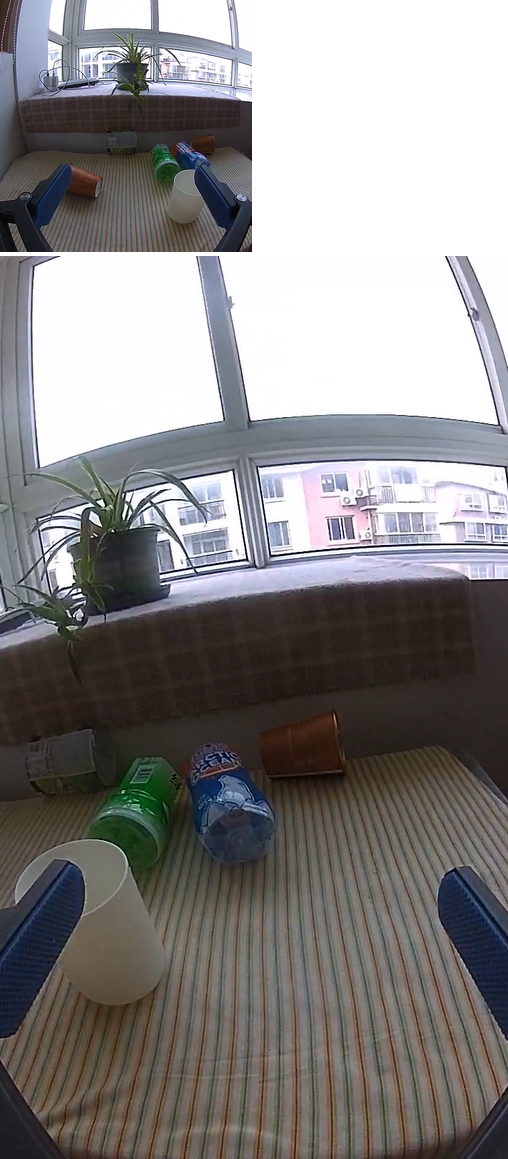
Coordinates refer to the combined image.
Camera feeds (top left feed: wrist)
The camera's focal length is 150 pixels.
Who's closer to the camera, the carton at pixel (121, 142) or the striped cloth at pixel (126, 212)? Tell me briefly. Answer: Going with the striped cloth.
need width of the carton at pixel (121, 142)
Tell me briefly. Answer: The carton at pixel (121, 142): about 98 mm.
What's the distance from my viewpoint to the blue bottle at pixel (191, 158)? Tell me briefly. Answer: 384 mm.
